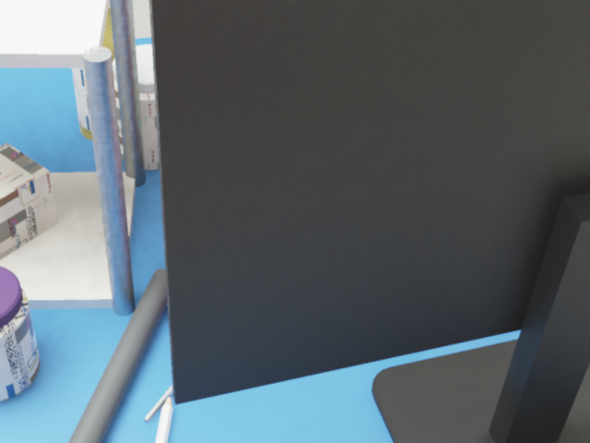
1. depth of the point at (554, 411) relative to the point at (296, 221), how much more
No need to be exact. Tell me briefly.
I'd say 0.20 m.
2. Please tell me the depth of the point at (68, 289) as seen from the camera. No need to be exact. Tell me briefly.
The depth is 0.92 m.
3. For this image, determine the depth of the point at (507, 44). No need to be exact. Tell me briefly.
About 0.54 m from the camera.
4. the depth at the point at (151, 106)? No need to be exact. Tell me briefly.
I'd say 1.01 m.
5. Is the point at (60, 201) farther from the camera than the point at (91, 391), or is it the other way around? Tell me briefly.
The point at (60, 201) is deeper.
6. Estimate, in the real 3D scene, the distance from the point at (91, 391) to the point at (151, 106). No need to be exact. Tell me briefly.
My estimate is 0.32 m.
